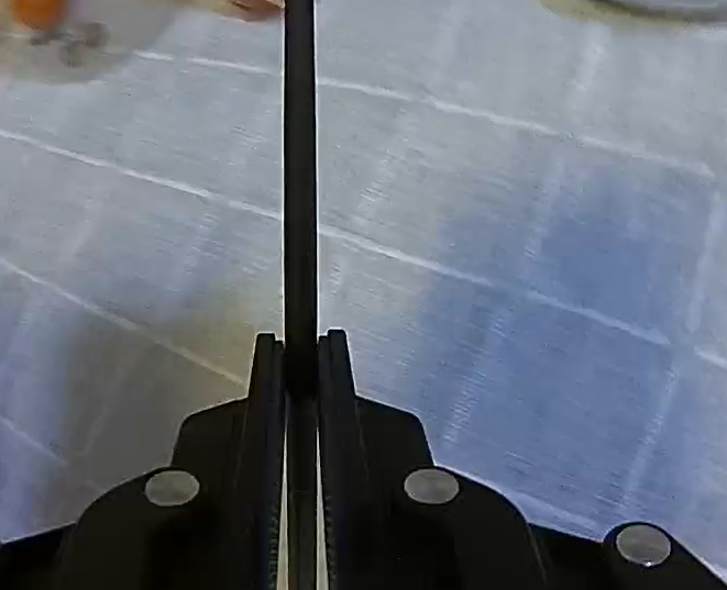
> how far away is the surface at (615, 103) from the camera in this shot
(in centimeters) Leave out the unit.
27.0
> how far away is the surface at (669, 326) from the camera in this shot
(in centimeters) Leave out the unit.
23.7
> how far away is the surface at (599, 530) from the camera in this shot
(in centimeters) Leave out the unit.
22.1
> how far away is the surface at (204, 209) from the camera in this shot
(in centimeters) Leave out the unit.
31.0
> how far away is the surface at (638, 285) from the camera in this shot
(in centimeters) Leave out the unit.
24.5
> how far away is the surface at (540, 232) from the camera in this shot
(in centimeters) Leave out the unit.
26.2
